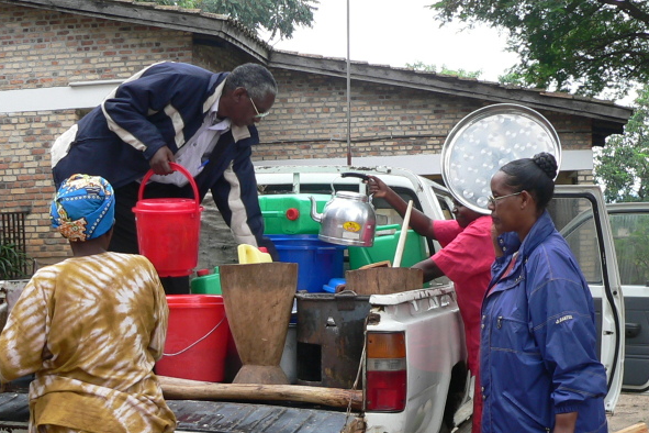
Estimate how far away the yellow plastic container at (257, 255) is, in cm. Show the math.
Opposite edges: (237, 257), (270, 254)
Real span ≈ 15.5 cm
Apparent span = √((270 − 237)² + (257 − 254)²) = 33 px
Focal length ≈ 990 px
Depth = focal length × real span / apparent span = 990 × 15.5 / 33 = 465.0 cm
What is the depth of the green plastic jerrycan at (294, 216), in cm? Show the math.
Opposite edges: (258, 199), (330, 198)
Real span ≈ 39.2 cm
Apparent span = √((330 − 258)² + (199 − 198)²) = 72 px
Depth = focal length × real span / apparent span = 990 × 39.2 / 72 = 539.0 cm
